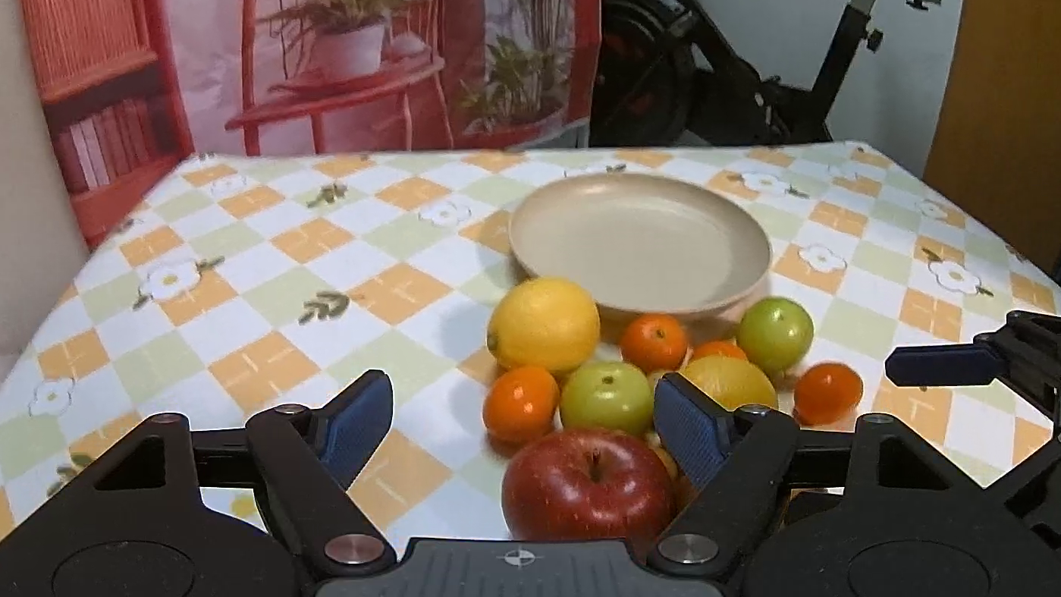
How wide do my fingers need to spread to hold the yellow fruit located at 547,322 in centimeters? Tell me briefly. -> Close to 5.9 cm.
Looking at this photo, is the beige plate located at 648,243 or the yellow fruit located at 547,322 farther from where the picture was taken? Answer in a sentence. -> That would be the beige plate.
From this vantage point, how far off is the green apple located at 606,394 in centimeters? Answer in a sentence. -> It's 26.0 cm away.
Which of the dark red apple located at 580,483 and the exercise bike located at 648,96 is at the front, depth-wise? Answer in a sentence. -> The dark red apple sits closer.
